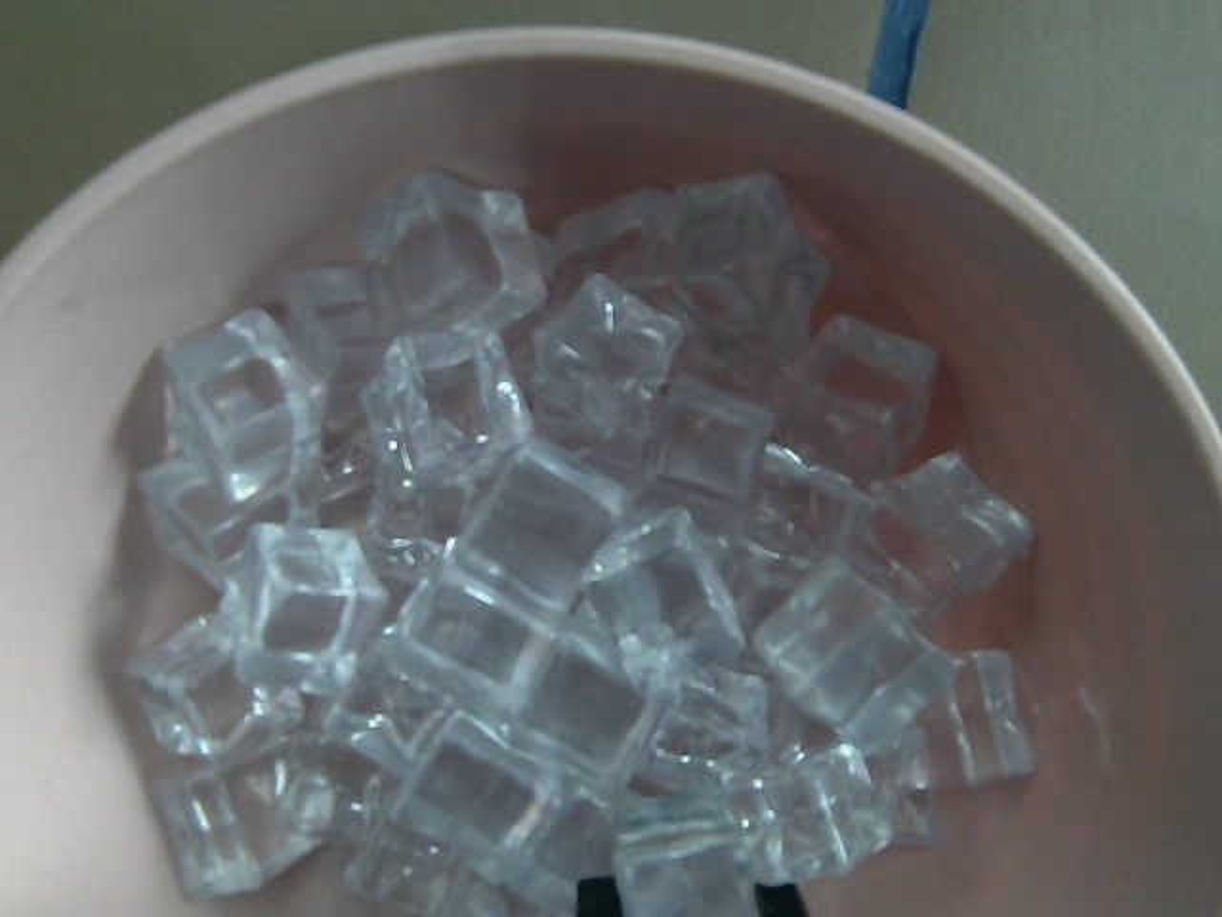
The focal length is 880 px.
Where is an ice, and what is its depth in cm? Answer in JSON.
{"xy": [249, 400], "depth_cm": 15.2}
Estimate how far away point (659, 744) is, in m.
0.159
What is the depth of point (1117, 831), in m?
0.146
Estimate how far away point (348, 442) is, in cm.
15.6
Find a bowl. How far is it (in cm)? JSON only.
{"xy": [1066, 396], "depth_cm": 13.3}
